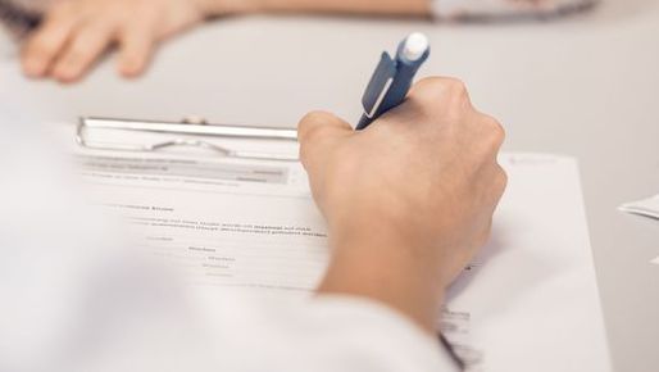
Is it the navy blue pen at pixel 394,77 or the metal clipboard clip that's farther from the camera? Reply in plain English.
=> It's the metal clipboard clip.
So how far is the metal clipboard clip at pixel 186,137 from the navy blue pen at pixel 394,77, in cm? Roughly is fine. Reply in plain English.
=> Roughly 14 centimeters in a straight line.
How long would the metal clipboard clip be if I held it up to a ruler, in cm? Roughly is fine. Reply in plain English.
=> I'd say 11 centimeters.
